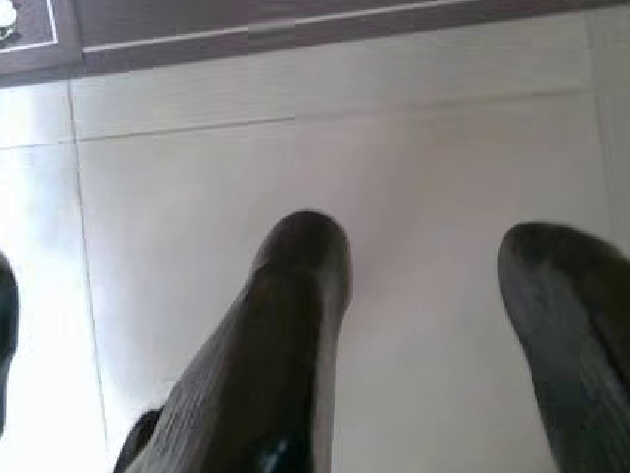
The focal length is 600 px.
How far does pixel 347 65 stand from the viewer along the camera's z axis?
2.018ft

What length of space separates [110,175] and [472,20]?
41.1cm

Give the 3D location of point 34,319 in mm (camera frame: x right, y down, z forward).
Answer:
(-292, 86, 641)

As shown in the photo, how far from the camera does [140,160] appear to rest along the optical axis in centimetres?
62.5

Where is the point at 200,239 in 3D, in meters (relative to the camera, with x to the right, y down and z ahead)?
(-0.118, 0.003, 0.630)

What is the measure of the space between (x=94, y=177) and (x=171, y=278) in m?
0.131

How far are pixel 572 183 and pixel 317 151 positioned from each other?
0.275 m

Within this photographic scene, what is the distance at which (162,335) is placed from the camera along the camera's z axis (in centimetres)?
64.0

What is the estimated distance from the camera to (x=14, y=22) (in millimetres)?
614

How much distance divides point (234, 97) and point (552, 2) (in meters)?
0.350

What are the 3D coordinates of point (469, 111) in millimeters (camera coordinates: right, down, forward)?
(163, -131, 619)

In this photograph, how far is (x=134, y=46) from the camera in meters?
0.615

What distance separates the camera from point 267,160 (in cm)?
62.2

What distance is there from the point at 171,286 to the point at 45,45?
28.0cm

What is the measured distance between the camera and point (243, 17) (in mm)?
612

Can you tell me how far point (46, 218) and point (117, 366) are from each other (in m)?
0.171

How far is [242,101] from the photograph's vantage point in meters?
0.618

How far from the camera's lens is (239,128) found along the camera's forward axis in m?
0.620
